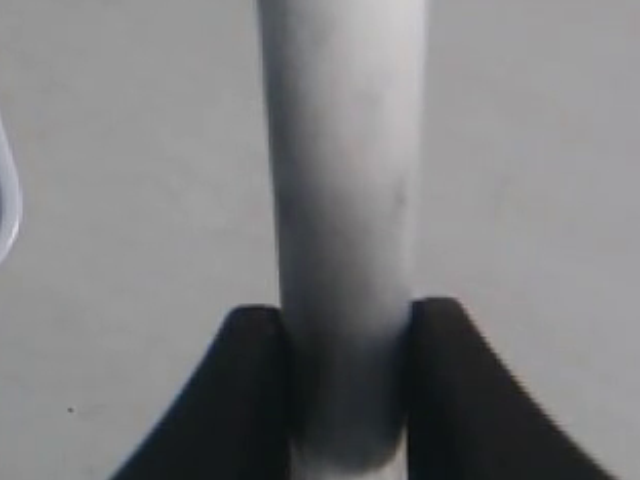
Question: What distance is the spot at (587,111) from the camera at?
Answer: 35 cm

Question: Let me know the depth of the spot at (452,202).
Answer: 36 cm

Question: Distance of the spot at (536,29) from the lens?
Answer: 35 cm

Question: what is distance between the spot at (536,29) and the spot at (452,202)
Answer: 7 cm

